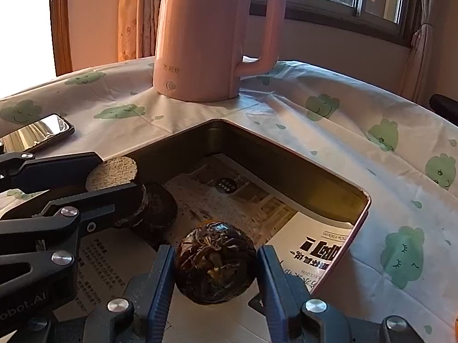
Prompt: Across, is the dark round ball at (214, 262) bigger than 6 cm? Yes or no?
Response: No

